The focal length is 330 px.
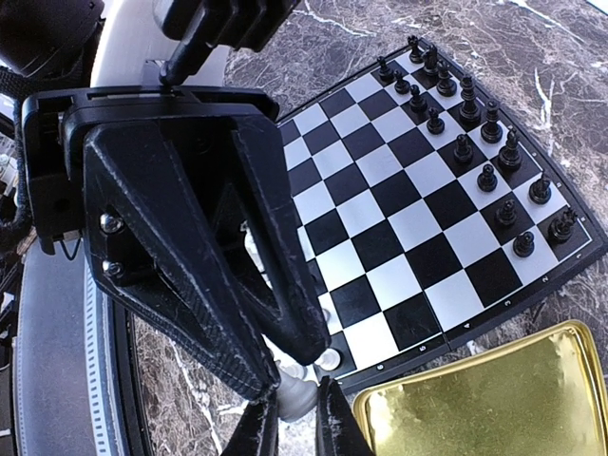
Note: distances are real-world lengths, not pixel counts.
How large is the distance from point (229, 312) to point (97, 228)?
49 mm

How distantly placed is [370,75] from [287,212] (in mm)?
276

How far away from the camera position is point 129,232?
0.089 metres

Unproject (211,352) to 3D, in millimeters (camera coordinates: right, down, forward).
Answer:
(-22, 33, 80)

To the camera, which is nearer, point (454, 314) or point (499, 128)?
point (454, 314)

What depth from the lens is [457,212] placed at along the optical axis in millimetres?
218

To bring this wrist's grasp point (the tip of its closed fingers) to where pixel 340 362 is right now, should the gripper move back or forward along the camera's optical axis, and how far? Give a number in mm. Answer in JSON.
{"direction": "forward", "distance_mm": 125}

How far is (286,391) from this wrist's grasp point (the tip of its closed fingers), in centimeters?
1.3

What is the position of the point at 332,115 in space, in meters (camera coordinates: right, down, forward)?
(0.037, -0.113, 0.310)

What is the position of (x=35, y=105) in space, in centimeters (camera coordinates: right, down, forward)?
(-7.5, -3.5, 6.9)

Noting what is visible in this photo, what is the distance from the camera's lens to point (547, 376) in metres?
0.157

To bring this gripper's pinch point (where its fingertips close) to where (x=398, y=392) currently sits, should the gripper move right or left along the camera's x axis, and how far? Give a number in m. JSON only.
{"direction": "right", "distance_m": 0.073}

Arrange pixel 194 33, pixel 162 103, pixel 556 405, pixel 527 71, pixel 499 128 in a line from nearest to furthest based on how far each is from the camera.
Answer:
pixel 194 33 → pixel 162 103 → pixel 556 405 → pixel 499 128 → pixel 527 71

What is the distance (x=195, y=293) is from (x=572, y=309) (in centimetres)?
24.0

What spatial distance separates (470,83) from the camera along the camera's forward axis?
8.12 inches

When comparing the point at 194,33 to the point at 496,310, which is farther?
the point at 496,310

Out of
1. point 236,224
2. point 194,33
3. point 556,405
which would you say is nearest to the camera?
point 194,33

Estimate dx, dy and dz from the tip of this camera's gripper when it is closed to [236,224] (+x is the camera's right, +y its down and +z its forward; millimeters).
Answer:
(-22, -53, 22)

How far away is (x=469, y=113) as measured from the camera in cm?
23.1

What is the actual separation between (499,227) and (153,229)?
0.717 ft

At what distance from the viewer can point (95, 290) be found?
0.421 m

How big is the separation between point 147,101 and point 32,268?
0.795 m

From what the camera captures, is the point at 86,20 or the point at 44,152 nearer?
the point at 44,152

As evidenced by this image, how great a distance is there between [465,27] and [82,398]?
699mm

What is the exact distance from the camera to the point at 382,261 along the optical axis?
0.232 meters

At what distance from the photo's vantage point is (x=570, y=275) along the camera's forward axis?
0.163 m

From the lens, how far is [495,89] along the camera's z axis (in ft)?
0.829
